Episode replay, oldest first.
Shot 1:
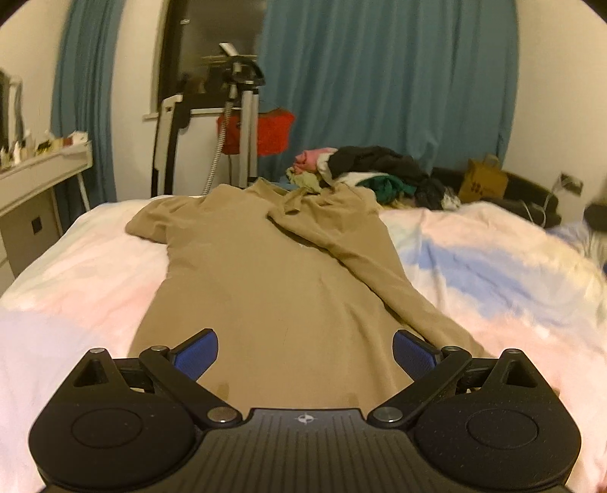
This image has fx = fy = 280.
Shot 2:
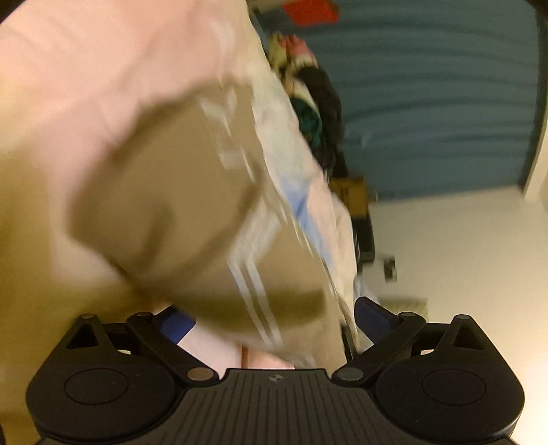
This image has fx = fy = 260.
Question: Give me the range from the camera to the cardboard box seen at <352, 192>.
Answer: 166.8cm.

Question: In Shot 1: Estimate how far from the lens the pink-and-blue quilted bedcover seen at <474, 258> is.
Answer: 51.4cm.

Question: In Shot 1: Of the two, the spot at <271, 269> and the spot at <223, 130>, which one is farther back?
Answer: The spot at <223, 130>.

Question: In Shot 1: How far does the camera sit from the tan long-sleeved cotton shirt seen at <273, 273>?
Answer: 37.1cm.

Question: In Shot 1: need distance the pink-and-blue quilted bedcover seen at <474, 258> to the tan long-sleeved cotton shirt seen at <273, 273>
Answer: 42.3cm.

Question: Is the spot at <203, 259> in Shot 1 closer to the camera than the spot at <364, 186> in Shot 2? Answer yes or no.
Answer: Yes.

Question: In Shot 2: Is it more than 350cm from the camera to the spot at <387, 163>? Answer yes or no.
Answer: No.

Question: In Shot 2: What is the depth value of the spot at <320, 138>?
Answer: 121.8cm.

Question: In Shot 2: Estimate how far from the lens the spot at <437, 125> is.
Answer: 135.5cm.

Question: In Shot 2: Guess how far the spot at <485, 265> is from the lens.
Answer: 134.3cm.

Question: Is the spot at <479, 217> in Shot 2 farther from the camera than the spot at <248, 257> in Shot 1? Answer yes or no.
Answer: Yes.

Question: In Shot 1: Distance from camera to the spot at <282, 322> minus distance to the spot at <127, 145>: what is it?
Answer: -109.5cm.

